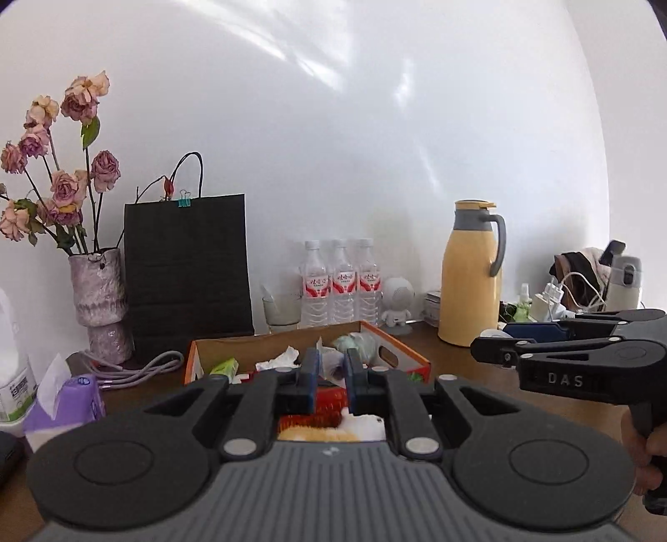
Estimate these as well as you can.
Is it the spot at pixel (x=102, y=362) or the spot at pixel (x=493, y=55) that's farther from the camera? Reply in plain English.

Farther: the spot at pixel (x=493, y=55)

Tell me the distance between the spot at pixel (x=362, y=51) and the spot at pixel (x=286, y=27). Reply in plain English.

Around 206 mm.

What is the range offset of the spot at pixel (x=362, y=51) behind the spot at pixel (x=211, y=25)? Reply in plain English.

I'd say 112 mm.

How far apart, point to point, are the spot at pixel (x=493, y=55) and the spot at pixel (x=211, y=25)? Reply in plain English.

Close to 876 mm.

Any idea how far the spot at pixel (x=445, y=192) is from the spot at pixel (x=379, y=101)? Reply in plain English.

About 299 mm, straight-line.

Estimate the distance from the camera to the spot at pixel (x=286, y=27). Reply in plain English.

I'd estimate 586 mm.

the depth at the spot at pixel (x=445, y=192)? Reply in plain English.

Estimated at 777 mm.

